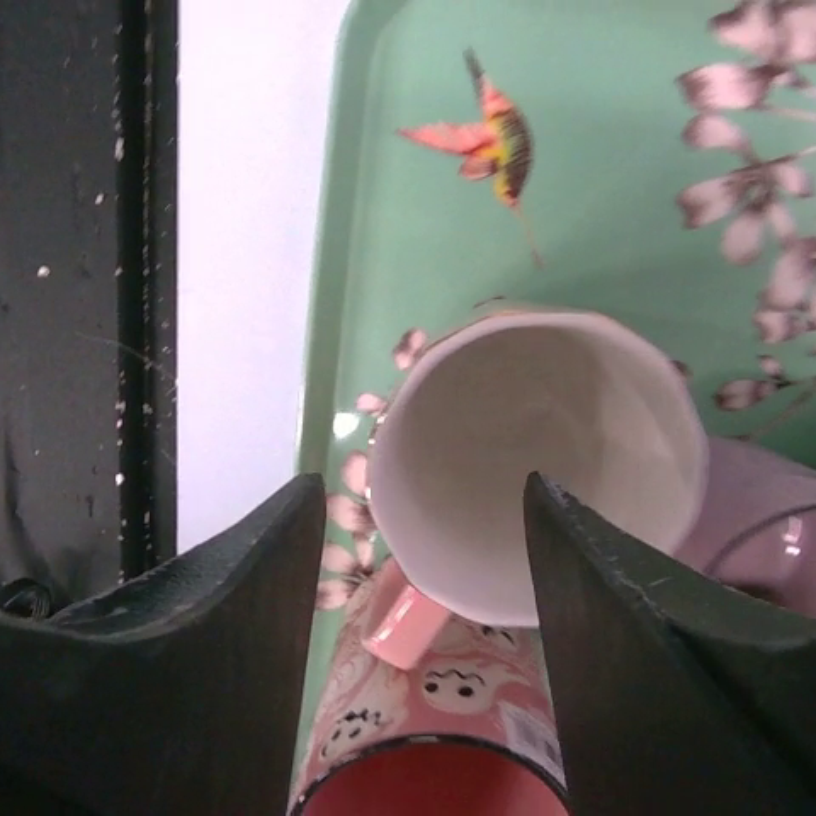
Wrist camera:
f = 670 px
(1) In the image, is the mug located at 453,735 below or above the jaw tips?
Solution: Below
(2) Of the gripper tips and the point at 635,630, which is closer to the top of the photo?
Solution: The gripper tips
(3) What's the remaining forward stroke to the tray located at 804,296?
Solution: 12.2 cm
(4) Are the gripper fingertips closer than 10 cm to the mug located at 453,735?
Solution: Yep
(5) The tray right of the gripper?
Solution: Yep
